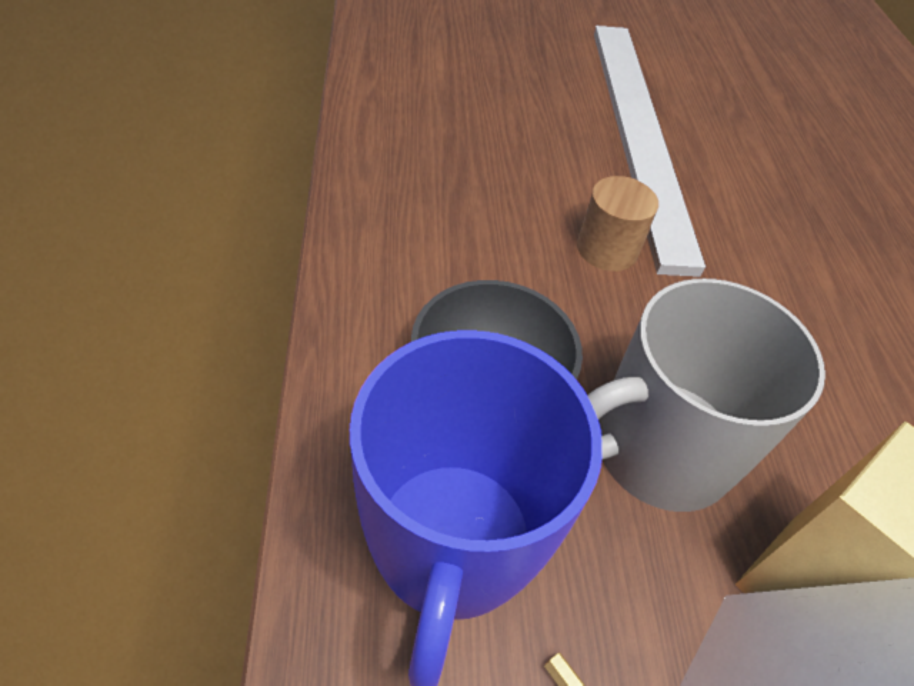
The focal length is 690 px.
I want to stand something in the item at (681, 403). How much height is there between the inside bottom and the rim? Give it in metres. 0.073
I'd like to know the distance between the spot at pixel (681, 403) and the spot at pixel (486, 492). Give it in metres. 0.096
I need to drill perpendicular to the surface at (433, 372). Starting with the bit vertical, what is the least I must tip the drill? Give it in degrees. 89
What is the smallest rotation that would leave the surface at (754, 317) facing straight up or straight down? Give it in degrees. 90
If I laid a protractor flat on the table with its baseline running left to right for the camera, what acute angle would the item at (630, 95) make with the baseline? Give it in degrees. 89
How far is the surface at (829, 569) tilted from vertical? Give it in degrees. 0
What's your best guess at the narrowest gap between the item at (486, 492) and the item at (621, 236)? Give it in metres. 0.150
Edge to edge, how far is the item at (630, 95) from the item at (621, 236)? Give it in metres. 0.008
